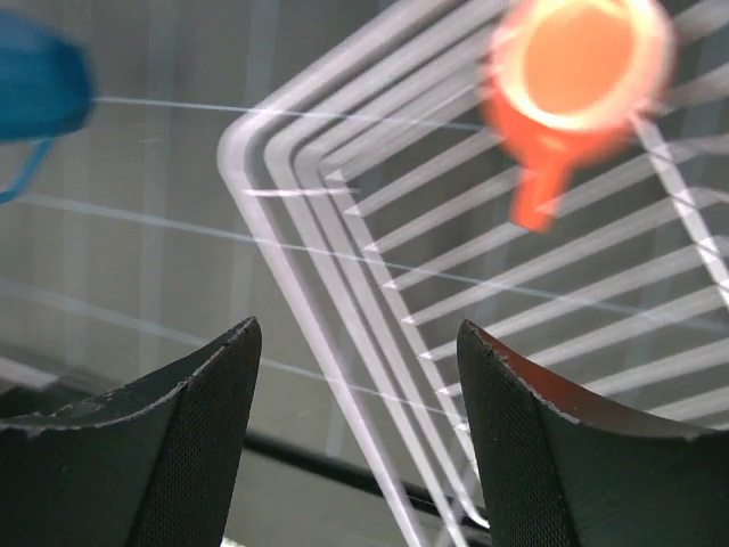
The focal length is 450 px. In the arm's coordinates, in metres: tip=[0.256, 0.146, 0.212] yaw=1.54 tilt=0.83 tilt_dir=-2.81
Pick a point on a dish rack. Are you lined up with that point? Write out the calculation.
Dish rack: pixel (370, 181)
Spot straight below the gripper: (458, 270)
Offset right in the image ≈ -0.070 m
Offset up in the image ≈ 0.066 m
Image right, in the arm's axes = (cos(yaw), sin(yaw)) = (cos(1.54), sin(1.54)) = (0.031, 1.000)
Image up, in the arm's axes = (-sin(yaw), cos(yaw)) = (-1.000, 0.031)
Move = offset right × image right + offset up × image up = -0.070 × (0.031, 1.000) + 0.066 × (-1.000, 0.031) = (-0.068, -0.068) m
Target = tip + move = (0.256, 0.146) + (-0.068, -0.068) = (0.188, 0.078) m
Length of the move = √((-0.068)² + (-0.068)²) = 0.096 m
Lined up (within 0.02 m)? 0.096 ≥ 0.02, so no
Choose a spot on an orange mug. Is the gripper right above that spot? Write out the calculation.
Orange mug: pixel (578, 65)
Spot straight below the gripper: (458, 270)
Offset right in the image ≈ 0.066 m
Offset up in the image ≈ 0.097 m
Image right, in the arm's axes = (cos(yaw), sin(yaw)) = (cos(1.54), sin(1.54)) = (0.031, 1.000)
Image up, in the arm's axes = (-sin(yaw), cos(yaw)) = (-1.000, 0.031)
Move = offset right × image right + offset up × image up = 0.066 × (0.031, 1.000) + 0.097 × (-1.000, 0.031) = (-0.095, 0.069) m
Target = tip + move = (0.256, 0.146) + (-0.095, 0.069) = (0.161, 0.215) m
Length of the move = √((-0.095)² + 0.069²) = 0.117 m
Lined up (within 0.02 m)? 0.117 ≥ 0.02, so no
